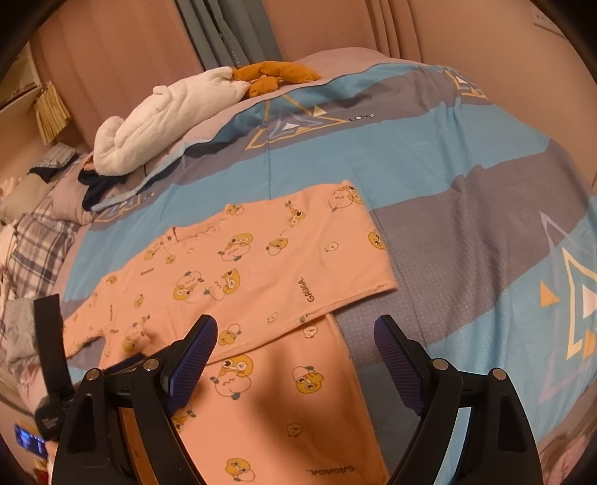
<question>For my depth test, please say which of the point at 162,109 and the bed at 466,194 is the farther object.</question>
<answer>the point at 162,109</answer>
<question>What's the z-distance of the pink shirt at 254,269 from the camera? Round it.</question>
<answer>25 cm</answer>
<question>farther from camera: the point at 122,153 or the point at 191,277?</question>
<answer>the point at 122,153</answer>
